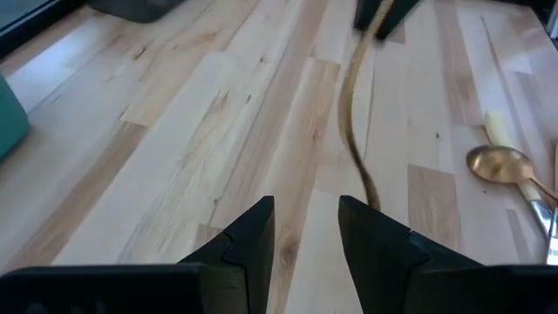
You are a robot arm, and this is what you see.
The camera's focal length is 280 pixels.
What's the horizontal offset of the spoon at (497, 162) from the tool tip in this view in centimeters? Digits only. Count left as positive.

-19.9

Horizontal alignment with the pale handle at (494, 123) requires moving which way, left or right?

right

fingertips to the spoon at (497, 162), forward component along the approach axis only in centimeters? Digits only.

15.9

How far in front of the tool tip does the pale handle at (494, 123) sit along the gripper's pointing direction, ignoring sideways offset in centimeters? Digits only.

22.0

